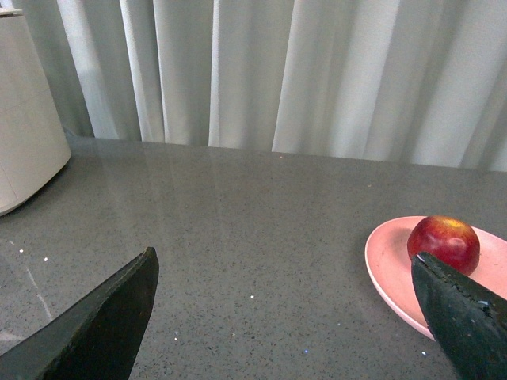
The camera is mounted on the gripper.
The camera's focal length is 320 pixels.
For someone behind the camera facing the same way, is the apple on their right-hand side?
Yes
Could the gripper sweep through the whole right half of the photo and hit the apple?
Yes
